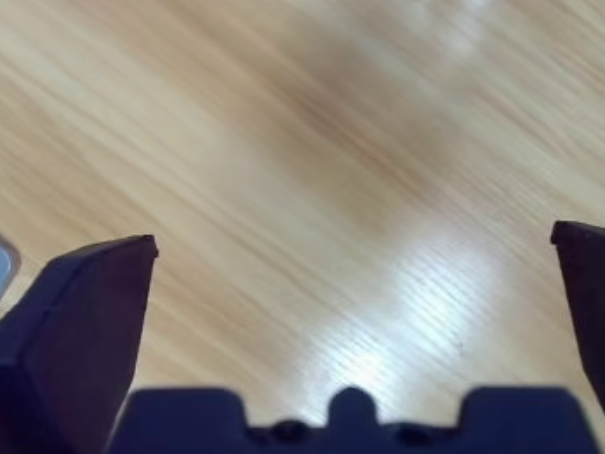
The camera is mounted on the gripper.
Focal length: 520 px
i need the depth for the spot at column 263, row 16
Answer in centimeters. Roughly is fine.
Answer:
30 centimeters
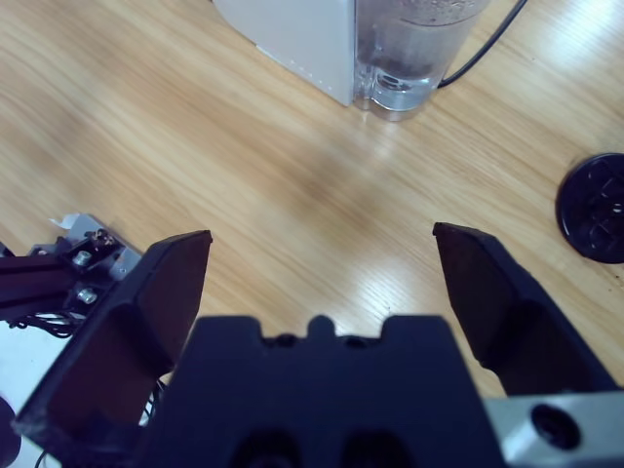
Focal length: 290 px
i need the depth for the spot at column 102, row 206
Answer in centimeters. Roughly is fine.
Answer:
34 centimeters
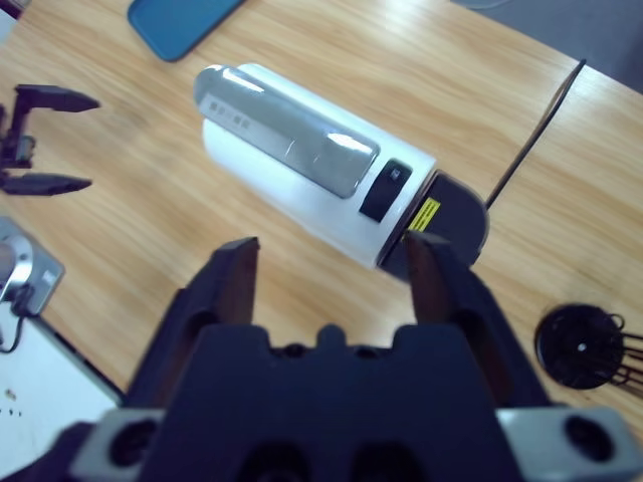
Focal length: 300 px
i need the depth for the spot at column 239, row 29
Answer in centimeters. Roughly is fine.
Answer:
52 centimeters
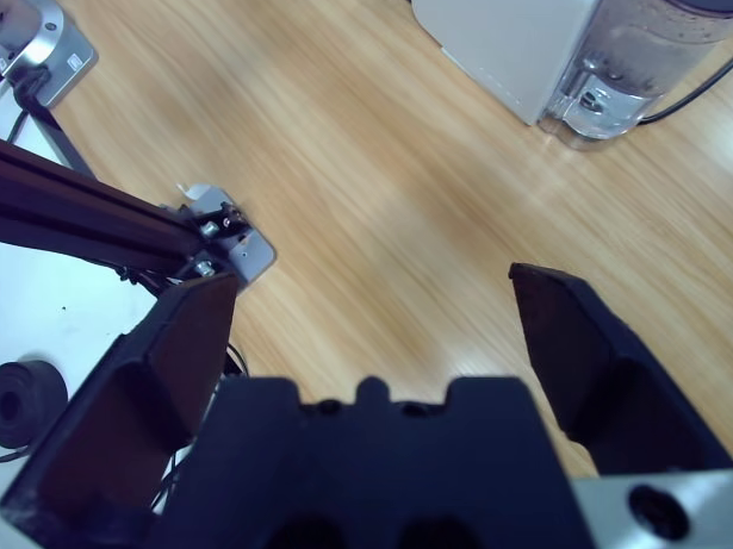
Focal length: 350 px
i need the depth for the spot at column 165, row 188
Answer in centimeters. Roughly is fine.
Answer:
42 centimeters
